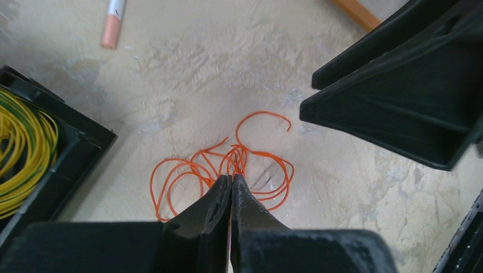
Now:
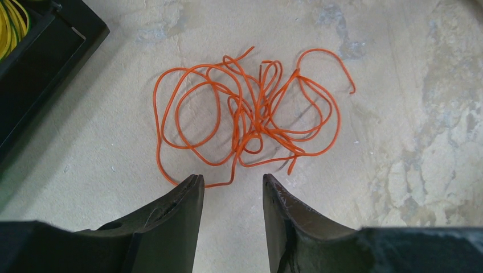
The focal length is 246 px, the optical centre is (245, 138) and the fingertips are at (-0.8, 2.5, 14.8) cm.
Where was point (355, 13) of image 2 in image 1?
[314, 94]
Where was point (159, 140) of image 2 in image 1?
[156, 215]
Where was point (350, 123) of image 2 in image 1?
[312, 185]
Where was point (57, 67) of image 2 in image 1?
[80, 171]
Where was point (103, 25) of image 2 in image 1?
[113, 134]
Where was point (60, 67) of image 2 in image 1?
[81, 171]
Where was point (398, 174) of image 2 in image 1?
[356, 225]
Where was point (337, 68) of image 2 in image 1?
[300, 141]
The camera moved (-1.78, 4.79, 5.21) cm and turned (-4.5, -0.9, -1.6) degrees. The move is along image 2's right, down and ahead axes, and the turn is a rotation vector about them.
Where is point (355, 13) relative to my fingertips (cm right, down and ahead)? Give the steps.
Match in image 1: (314, 94)
Lens distortion: small
Without the rotation = (314, 94) rotated by (4.5, 0.9, 1.6) degrees = (321, 76)
Disparity in y = 76 − 13 = 63 px
Pixels from centre = 76 − 138 = -62 px
Depth = (focal length × move down − pixels from centre × move ahead) / disparity = (246 × 4.79 − (-62) × 5.21) / 63 = (1178.34 − (-323.02)) / 63 = 1501.36 / 63 = 23.8 cm
Right of the camera ≈ 10.8 cm
Down from the camera ≈ -12.3 cm
From the fingertips = (right, down, depth) − fingertips = (10.8, -12.3, 23.8) − (-0.8, 2.5, 14.8) = (11.6, -14.8, 9.0) cm
If I closed now, would that point be between the fingertips? no
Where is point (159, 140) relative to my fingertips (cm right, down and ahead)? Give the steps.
Match in image 1: (156, 215)
Lens distortion: small
Without the rotation = (156, 215) rotated by (4.5, 0.9, 1.6) degrees = (160, 192)
Disparity in y = 192 − 140 = 52 px
Pixels from centre = 192 − 138 = 54 px
Depth = (focal length × move down − pixels from centre × move ahead) / disparity = (246 × 4.79 − 54 × 5.21) / 52 = (1178.34 − 281.34) / 52 = 897 / 52 = 17.2 cm
Right of the camera = (x − centre x) × depth / focal length = (159 − 245) × 17.2 / 246 = -6.0 cm
Down from the camera = (y − centre y) × depth / focal length = (140 − 138) × 17.2 / 246 = 0.1 cm
From the fingertips = (right, down, depth) − fingertips = (-6.0, 0.1, 17.2) − (-0.8, 2.5, 14.8) = (-5.2, -2.4, 2.4) cm
If I closed now, would that point be between the fingertips? no
